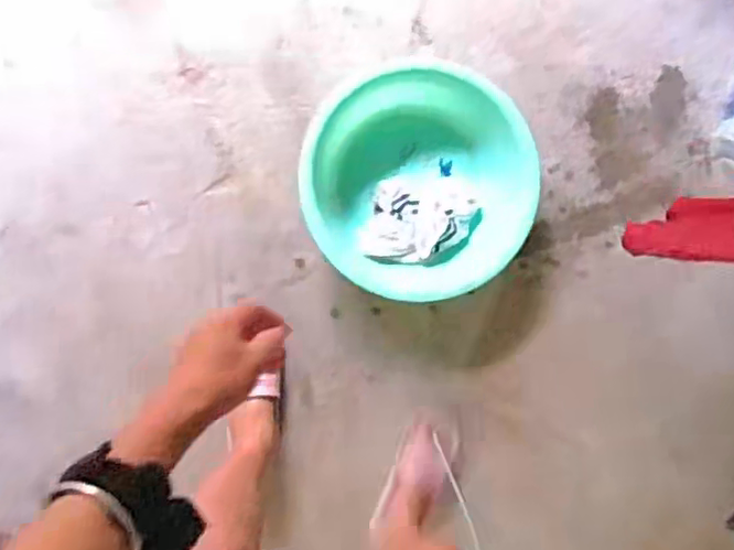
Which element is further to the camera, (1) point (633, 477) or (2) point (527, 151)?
(1) point (633, 477)

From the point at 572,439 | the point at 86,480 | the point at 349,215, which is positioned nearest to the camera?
the point at 86,480

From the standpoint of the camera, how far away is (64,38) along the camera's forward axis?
42.61 inches

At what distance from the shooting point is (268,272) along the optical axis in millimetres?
1132

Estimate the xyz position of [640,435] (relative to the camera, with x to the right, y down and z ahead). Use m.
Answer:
(0.523, 0.299, 1.246)

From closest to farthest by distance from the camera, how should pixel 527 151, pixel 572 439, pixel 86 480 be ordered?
pixel 86 480
pixel 527 151
pixel 572 439

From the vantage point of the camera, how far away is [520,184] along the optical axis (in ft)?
3.420

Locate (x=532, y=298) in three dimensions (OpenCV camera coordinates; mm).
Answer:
(305, 38, 1181)

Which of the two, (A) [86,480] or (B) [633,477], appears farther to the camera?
(B) [633,477]

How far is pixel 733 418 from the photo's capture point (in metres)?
1.261

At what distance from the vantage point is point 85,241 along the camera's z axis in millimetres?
1160

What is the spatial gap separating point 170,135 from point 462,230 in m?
0.519

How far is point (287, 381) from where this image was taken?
45.43 inches

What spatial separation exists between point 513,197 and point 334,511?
0.590m

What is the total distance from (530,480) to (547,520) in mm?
80

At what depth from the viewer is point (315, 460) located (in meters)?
1.148

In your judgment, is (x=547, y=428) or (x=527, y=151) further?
(x=547, y=428)

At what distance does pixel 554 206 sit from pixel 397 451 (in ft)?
1.649

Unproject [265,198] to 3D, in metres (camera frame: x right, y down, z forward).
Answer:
(-0.167, -0.134, 1.133)

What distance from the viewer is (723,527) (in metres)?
1.297

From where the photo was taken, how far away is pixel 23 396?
1.173 m

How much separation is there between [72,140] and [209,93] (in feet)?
0.762

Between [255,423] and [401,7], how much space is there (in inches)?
29.06
